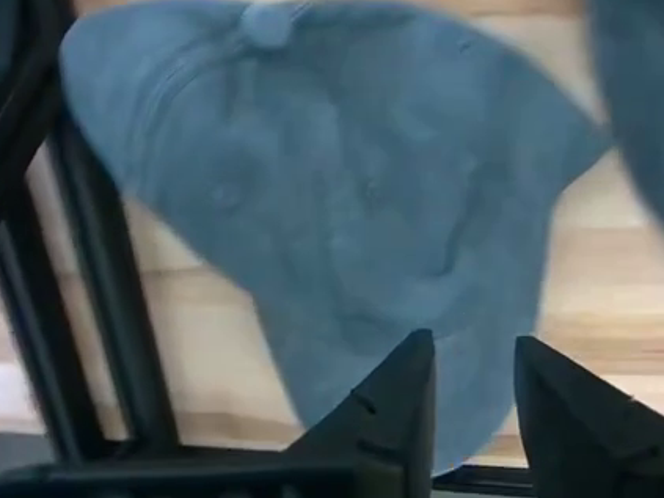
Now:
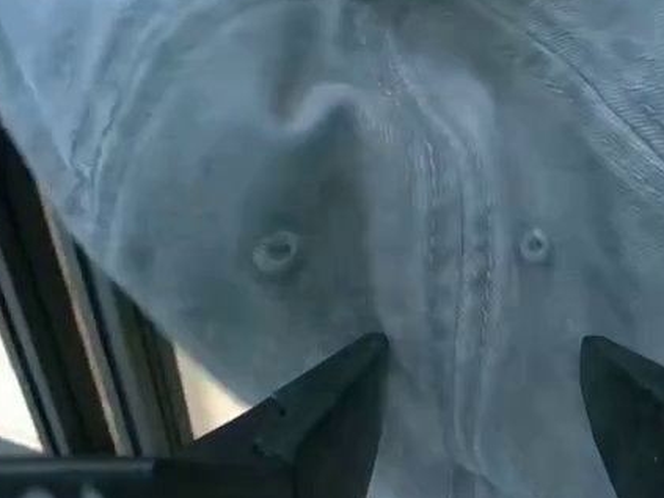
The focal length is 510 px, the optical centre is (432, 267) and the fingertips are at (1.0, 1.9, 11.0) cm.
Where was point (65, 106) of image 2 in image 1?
[120, 126]
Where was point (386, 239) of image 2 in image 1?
[291, 183]
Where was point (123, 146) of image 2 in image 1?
[149, 144]
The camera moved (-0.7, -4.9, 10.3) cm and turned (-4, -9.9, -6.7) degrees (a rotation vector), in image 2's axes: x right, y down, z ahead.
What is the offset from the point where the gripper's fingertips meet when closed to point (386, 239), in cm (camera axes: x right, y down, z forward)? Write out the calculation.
Same point in image 1: (291, 183)
Lens distortion: small
With the camera's turn undone = (291, 183) rotated by (4, 9.9, 6.7) degrees = (393, 138)
Parallax in y = 138 - 239 = -101 px
Pixels from centre = 138 - 267 = -129 px
Depth = (focal length * move down - pixels from centre * move ahead) / parallax = (510 * (-4.9) - (-129) * 10.3) / (-101) = (-2499 - (-1328.7)) / (-101) = -1170.3 / (-101) = 11.6 cm
Right of the camera = (x - centre x) * depth / focal length = (386 - 432) * 11.6 / 510 = -1.0 cm
Down from the camera = (y - centre y) * depth / focal length = (239 - 267) * 11.6 / 510 = -0.6 cm
Offset = (right, down, depth) - fingertips = (-1.0, -0.6, 11.6) - (1.0, 1.9, 11.0) = (-2.0, -2.5, 0.6) cm
If I closed now, would that point be between the fingertips? no
